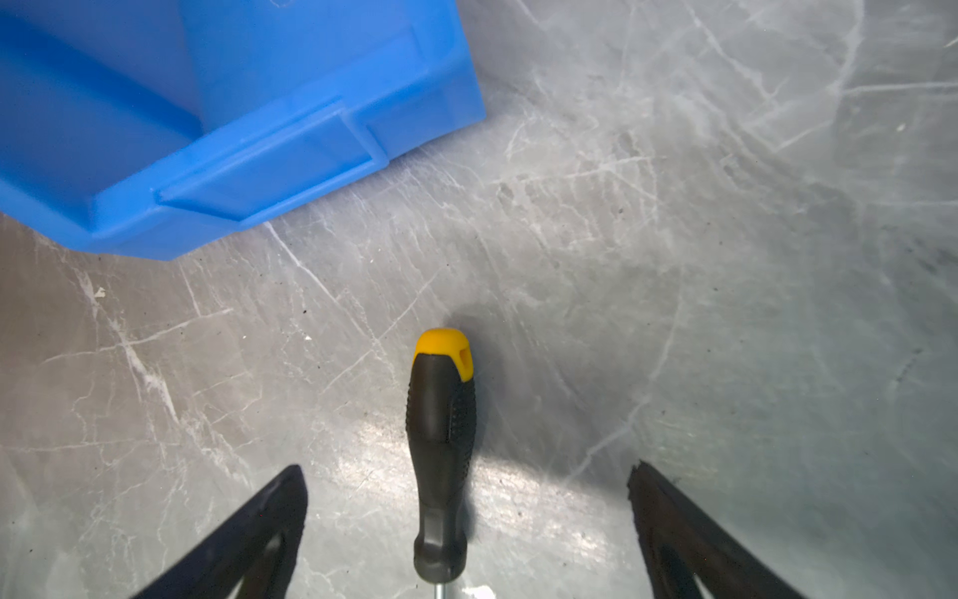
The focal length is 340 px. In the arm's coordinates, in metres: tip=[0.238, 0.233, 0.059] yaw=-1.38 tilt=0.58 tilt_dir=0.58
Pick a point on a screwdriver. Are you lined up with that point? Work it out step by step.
Screwdriver: pixel (440, 441)
Going straight down, the gripper lands at: (492, 428)
Gap right in the picture ≈ -0.014 m
Gap up in the picture ≈ 0.003 m
Picture right, in the arm's axes = (cos(yaw), sin(yaw)) = (cos(-1.38), sin(-1.38)) = (0.190, -0.982)
Picture up, in the arm's axes = (-sin(yaw), cos(yaw)) = (0.982, 0.190)
Move = gap right × picture right + gap up × picture up = -0.014 × (0.190, -0.982) + 0.003 × (0.982, 0.190) = (0.000, 0.014) m
Goal = tip + move = (0.238, 0.233) + (0.000, 0.014) = (0.238, 0.247) m
Length of the move = √(0.000² + 0.014²) = 0.014 m
Lined up (within 0.02 m)? 0.014 < 0.02, so yes
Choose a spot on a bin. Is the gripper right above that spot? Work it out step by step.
Bin: pixel (311, 130)
Going straight down, the gripper lands at: (492, 428)
Gap right in the picture ≈ -0.050 m
Gap up in the picture ≈ 0.099 m
Picture right, in the arm's axes = (cos(yaw), sin(yaw)) = (cos(-1.38), sin(-1.38)) = (0.190, -0.982)
Picture up, in the arm's axes = (-sin(yaw), cos(yaw)) = (0.982, 0.190)
Move = gap right × picture right + gap up × picture up = -0.050 × (0.190, -0.982) + 0.099 × (0.982, 0.190) = (0.088, 0.068) m
Goal = tip + move = (0.238, 0.233) + (0.088, 0.068) = (0.326, 0.301) m
Length of the move = √(0.088² + 0.068²) = 0.111 m
Lined up (within 0.02 m)? 0.111 ≥ 0.02, so no
